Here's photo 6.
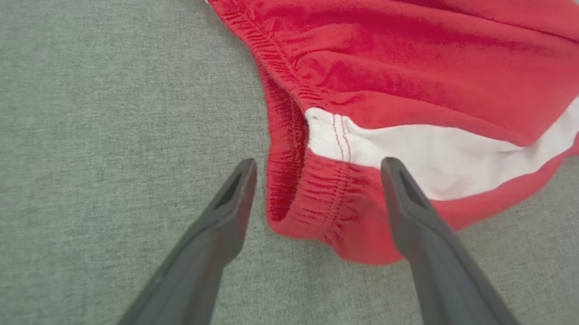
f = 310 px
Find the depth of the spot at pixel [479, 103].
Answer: 170 mm
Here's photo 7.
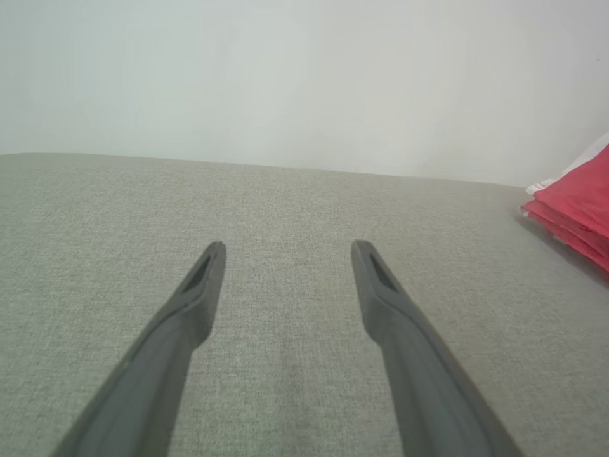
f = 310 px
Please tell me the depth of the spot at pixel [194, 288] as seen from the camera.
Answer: 85 mm
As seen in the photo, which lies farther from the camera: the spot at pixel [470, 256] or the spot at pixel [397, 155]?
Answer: the spot at pixel [397, 155]
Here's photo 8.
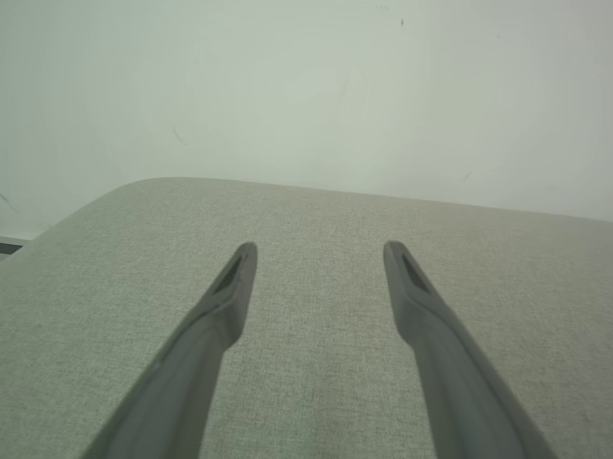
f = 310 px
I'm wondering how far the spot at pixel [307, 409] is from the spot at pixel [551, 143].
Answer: 670 mm
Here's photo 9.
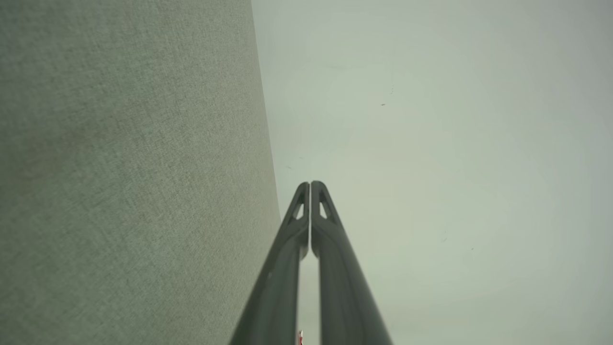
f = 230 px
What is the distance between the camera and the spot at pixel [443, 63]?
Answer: 428 mm
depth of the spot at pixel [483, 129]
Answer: 469 mm
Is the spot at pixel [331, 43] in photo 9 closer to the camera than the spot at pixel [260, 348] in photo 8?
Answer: no
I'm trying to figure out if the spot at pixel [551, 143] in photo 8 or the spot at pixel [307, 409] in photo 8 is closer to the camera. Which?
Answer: the spot at pixel [307, 409] in photo 8
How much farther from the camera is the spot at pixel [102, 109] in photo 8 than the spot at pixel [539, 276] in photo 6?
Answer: 477 mm
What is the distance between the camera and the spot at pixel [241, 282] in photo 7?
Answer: 211 mm
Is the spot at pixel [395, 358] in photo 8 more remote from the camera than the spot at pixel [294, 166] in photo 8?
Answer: no
